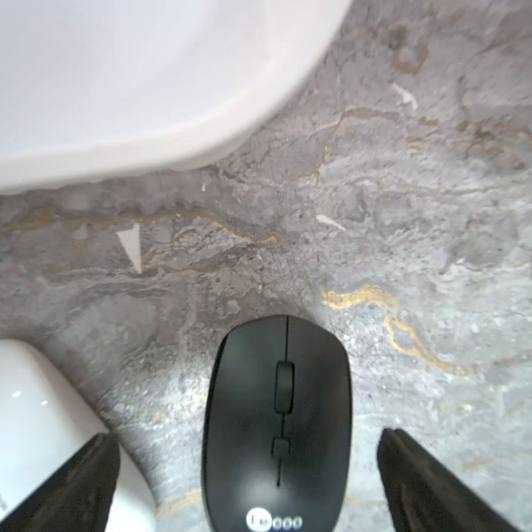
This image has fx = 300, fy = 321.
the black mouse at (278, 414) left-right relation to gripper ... right
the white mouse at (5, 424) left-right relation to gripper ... left
